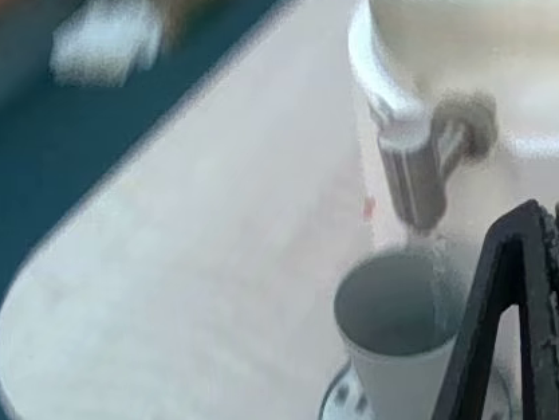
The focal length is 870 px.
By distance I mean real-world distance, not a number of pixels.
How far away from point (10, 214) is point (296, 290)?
686 mm

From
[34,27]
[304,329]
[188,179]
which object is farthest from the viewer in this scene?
[34,27]

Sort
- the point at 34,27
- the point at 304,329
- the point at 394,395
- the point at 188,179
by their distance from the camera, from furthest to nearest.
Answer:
1. the point at 34,27
2. the point at 188,179
3. the point at 304,329
4. the point at 394,395

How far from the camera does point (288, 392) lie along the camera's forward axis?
2.010ft

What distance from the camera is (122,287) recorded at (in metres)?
0.713

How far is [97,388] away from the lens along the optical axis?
0.648 m

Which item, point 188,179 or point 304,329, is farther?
point 188,179

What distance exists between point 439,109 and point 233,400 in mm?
292

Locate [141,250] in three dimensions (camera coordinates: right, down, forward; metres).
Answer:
(-0.108, 0.034, 0.742)

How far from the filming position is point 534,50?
39.1 cm

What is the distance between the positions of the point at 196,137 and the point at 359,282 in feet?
1.296

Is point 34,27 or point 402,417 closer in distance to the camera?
point 402,417

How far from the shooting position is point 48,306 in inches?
28.06

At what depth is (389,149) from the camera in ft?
1.276

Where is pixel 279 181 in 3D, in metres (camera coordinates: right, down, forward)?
(0.003, -0.024, 0.770)

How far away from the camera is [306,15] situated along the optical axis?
0.954m

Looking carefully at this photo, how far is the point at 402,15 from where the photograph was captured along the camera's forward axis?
0.425m

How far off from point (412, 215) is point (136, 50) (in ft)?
3.674

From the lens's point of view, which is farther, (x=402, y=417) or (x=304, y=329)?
(x=304, y=329)

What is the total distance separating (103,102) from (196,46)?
0.596ft

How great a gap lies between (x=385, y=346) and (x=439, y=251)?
0.063 meters

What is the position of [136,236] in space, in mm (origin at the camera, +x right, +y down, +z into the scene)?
(-114, 23, 754)

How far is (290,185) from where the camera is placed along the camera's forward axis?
76.5 cm
